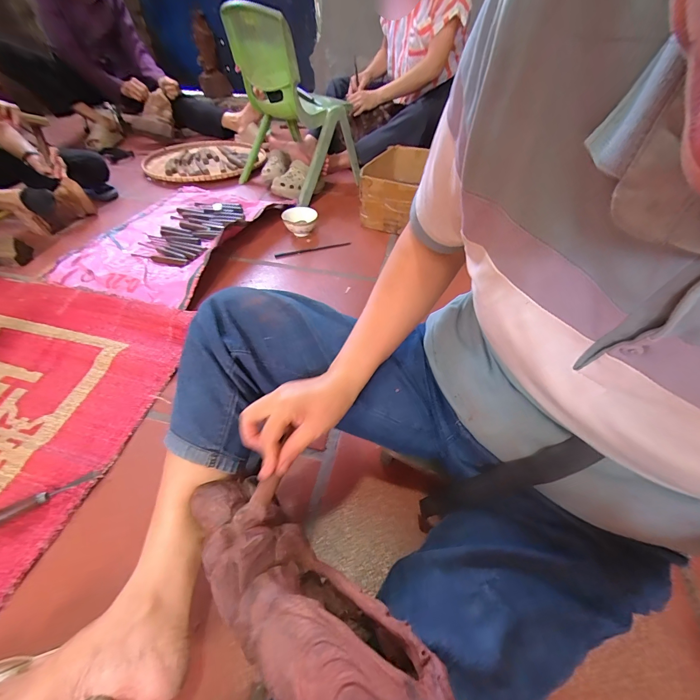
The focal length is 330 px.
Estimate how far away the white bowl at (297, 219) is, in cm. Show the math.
Edge pixels: (281, 217), (317, 217)
Physical span ≈ 11.7 cm
Span in the image = 317 − 281 = 36 px
Depth = focal length × physical span / span in the image = 330 × 11.7 / 36 = 107.2 cm
